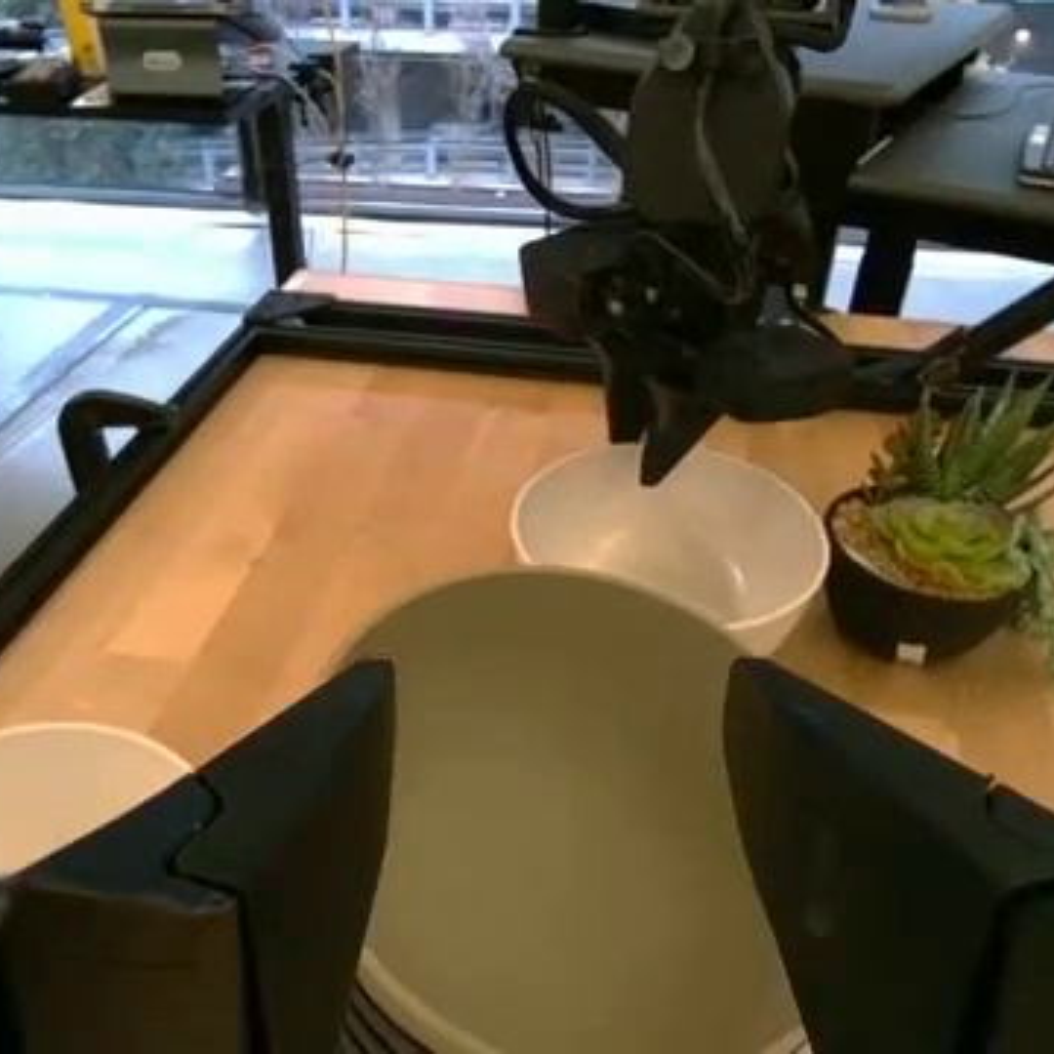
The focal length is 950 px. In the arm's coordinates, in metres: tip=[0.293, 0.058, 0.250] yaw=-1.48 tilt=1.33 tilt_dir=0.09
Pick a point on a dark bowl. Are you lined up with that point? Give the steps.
Dark bowl: pixel (917, 628)
Going straight down, the gripper lands: below the picture
Gap right in the picture: about 0.204 m
Gap up in the picture: about 0.278 m
Picture right, in the arm's axes = (cos(yaw), sin(yaw)) = (cos(-1.48), sin(-1.48)) = (0.091, -0.996)
Picture up, in the arm's axes = (-sin(yaw), cos(yaw)) = (0.996, 0.091)
Move = gap right * picture right + gap up * picture up = 0.204 * (0.091, -0.996) + 0.278 * (0.996, 0.091) = (0.295, -0.178) m
New position = tip + move = (0.293, 0.058) + (0.295, -0.178) = (0.588, -0.120) m
Distance to move = sqrt(0.295^2 + (-0.178)^2) = 0.345 m
Lined up (within 0.02 m)? 0.345 >= 0.02, so no
